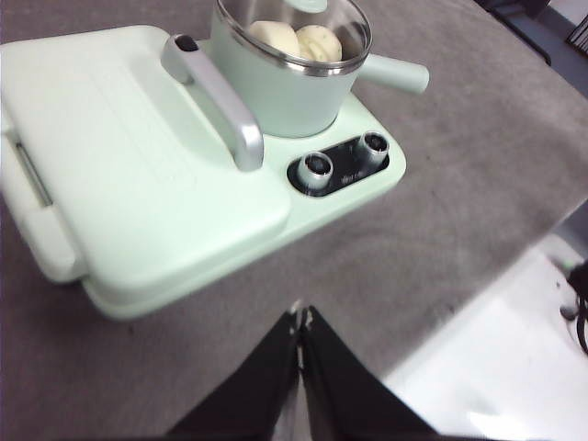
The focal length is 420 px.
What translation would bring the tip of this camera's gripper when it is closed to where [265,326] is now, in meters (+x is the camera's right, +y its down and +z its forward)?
(-0.033, 0.066, 0.254)

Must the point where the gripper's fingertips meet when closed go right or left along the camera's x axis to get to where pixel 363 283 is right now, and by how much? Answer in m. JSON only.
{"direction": "right", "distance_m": 0.064}

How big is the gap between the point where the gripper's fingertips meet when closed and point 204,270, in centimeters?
21.0

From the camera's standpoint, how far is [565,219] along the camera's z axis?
0.594 metres

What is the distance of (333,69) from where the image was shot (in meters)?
0.371

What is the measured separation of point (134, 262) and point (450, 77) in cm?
62.6

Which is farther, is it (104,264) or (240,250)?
(240,250)

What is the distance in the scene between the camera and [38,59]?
352 mm

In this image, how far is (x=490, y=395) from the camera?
0.405 m

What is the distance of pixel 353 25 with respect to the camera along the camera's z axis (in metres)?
0.418

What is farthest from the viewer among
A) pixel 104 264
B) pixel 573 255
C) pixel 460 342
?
pixel 573 255

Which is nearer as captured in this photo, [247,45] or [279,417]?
[279,417]

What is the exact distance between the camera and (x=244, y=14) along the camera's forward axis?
0.427 m

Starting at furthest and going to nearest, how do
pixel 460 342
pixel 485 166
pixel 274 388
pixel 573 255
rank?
pixel 485 166, pixel 573 255, pixel 460 342, pixel 274 388

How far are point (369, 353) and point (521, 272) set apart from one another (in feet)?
0.794

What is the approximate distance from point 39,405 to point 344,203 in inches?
11.63

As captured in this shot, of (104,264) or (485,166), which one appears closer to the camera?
(104,264)

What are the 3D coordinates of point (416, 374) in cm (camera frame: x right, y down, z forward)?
(10.9, 14.5, 39.5)

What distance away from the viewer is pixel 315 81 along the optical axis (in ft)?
1.229

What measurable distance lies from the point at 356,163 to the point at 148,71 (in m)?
0.218

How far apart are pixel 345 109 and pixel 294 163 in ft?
0.396

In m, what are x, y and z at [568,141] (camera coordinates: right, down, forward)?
(0.456, -0.136, 0.715)

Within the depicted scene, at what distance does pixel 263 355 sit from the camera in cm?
9.2

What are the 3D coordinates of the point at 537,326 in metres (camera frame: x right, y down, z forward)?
(0.264, 0.118, 0.469)

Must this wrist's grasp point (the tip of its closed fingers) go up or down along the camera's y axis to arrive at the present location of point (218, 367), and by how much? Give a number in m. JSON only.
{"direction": "down", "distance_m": 0.092}

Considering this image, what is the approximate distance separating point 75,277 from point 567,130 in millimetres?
789

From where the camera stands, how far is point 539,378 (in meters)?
0.433
